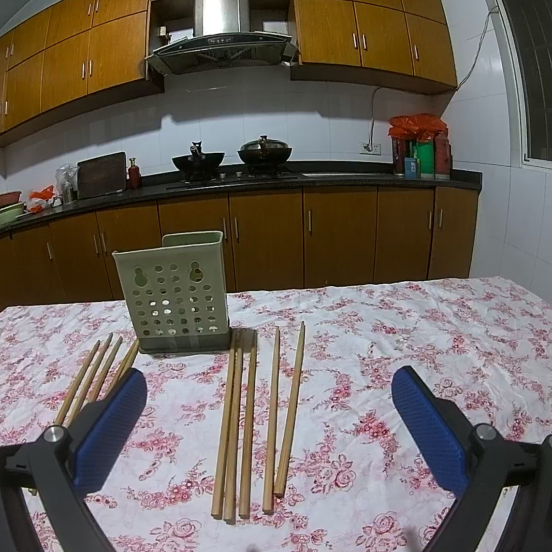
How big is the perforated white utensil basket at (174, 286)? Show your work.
Actual span: about 15.9 cm
Edge pixels: (167, 235), (175, 352)
Span in the image = sqrt((175 - 167)^2 + (352 - 235)^2) = 117 px
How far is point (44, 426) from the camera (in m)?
0.235
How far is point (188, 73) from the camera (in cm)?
163.9
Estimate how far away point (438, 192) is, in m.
1.500
